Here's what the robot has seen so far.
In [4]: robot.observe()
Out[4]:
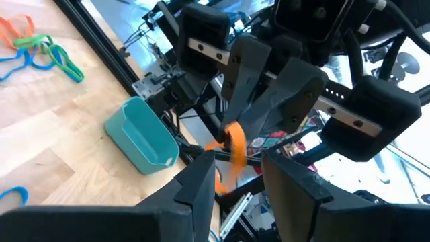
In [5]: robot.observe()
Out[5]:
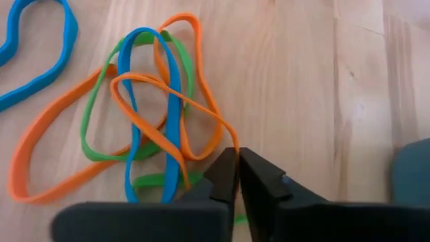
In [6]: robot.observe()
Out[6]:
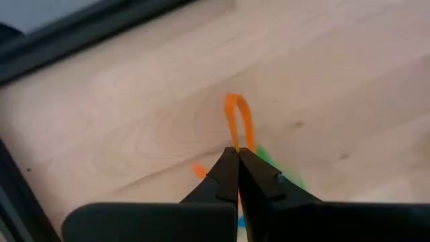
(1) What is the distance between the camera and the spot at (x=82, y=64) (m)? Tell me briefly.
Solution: Looks like 0.175m.
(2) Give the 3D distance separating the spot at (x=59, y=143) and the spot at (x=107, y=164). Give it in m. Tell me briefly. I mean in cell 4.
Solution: ~0.082m
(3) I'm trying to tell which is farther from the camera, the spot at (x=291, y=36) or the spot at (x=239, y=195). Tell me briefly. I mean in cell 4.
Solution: The spot at (x=239, y=195).
